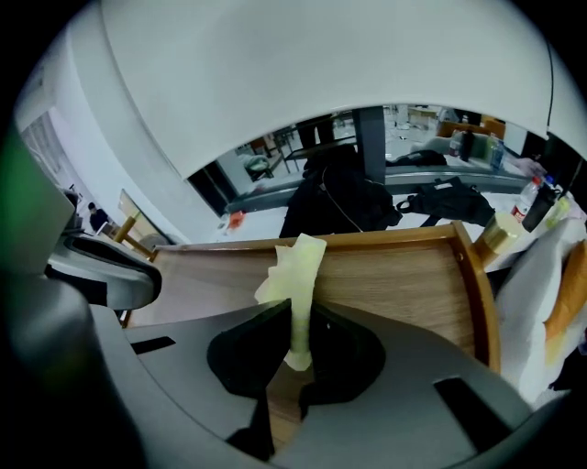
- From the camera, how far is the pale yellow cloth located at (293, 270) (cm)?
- Around 12.2 cm.
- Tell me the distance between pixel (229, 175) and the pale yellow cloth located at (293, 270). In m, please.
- Around 1.049 m.
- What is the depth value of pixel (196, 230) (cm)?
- Around 70.8 cm.
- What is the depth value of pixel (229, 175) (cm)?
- Around 91.6 cm.
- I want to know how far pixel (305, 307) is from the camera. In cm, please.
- Around 9.4 cm.
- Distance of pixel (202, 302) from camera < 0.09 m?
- No.
